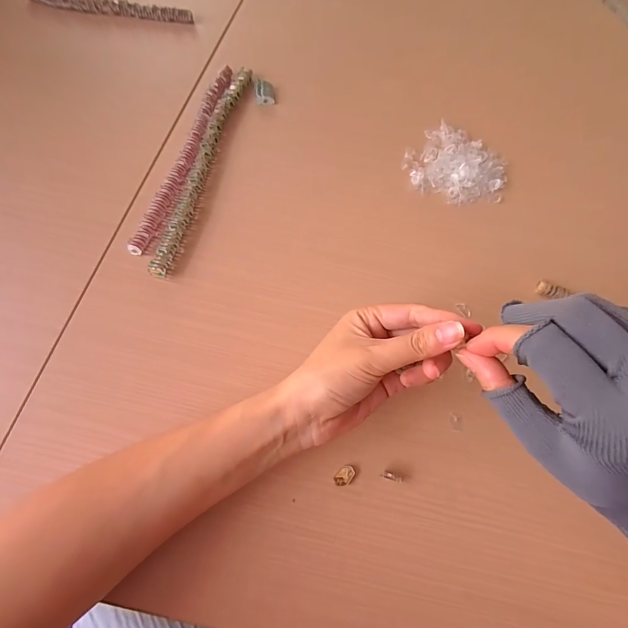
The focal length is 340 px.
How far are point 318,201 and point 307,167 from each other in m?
0.048

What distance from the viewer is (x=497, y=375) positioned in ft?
0.623

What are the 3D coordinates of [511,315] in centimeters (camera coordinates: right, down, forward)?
(10.6, 0.1, 18.4)

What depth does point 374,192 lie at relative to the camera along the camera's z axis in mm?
368

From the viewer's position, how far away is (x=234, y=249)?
333 millimetres

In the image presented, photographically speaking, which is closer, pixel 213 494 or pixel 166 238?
pixel 213 494

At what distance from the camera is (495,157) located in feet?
1.270

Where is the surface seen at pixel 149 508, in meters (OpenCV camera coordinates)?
(-0.093, 0.110, 0.193)

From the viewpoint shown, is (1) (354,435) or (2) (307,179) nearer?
(1) (354,435)

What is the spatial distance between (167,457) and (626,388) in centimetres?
23.5

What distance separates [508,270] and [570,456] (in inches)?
8.45

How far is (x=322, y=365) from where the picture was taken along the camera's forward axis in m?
0.219

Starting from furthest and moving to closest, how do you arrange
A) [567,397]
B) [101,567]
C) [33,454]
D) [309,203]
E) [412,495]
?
1. [309,203]
2. [33,454]
3. [412,495]
4. [101,567]
5. [567,397]

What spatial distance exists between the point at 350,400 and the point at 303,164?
278 mm

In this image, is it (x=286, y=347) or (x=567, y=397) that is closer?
(x=567, y=397)

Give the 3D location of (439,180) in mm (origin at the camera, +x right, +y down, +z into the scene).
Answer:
(135, -143, 368)

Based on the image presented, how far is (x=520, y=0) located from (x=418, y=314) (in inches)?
25.22

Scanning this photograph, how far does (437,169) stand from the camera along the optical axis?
0.372 m

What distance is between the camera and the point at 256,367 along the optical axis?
293 mm

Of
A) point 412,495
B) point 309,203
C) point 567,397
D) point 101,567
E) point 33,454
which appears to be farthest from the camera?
point 309,203

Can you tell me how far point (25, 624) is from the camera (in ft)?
0.582

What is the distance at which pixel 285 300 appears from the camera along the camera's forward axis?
32.0 centimetres

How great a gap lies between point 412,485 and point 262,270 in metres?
0.222
